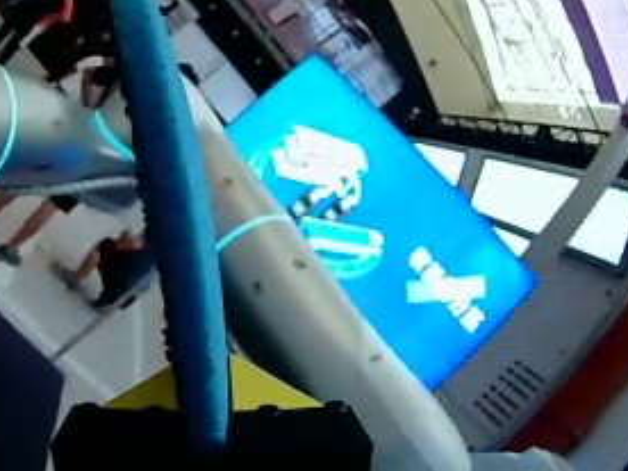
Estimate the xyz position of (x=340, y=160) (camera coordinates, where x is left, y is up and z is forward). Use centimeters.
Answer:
(-8.3, 22.8, 147.0)

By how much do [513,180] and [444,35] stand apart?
3.069 meters

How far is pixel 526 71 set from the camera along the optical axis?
4998 millimetres

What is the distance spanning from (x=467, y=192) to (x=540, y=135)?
1879mm

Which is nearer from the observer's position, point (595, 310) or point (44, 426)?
point (44, 426)

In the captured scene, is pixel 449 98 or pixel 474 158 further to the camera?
pixel 449 98

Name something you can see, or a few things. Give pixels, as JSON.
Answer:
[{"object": "insole", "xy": [178, 296]}]

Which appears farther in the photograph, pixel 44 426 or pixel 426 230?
pixel 426 230

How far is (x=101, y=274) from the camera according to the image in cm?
308.5

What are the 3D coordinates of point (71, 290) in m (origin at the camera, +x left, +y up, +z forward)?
(1.663, -0.421, 3.047)

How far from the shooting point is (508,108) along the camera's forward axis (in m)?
5.595

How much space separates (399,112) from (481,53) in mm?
1439

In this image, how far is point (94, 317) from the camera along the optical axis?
309.3 centimetres

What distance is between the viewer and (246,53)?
620.6 cm

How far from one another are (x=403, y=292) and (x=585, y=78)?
429.7 centimetres

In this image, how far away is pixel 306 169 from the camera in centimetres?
147.0

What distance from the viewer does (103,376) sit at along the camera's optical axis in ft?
8.700

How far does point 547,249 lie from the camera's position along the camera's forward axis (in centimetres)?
191.2
